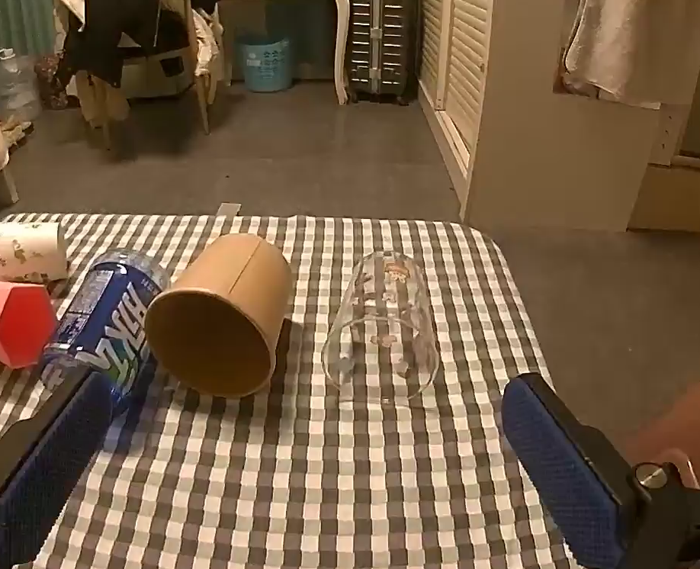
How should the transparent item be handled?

Gently, without squeezing hard.

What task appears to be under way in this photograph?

A gripper appears to be approaching containers lying on their sides, possibly to pick them up or set them upright.

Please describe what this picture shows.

The picture shows a gripper above a checked cloth on which several items lie in a row, with a room containing a suitcase and a bin in the background.

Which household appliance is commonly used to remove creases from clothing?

An iron.

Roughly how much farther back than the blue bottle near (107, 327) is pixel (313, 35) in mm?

Approx. 2126 millimeters

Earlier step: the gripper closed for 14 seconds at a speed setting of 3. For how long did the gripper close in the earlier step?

14 seconds.

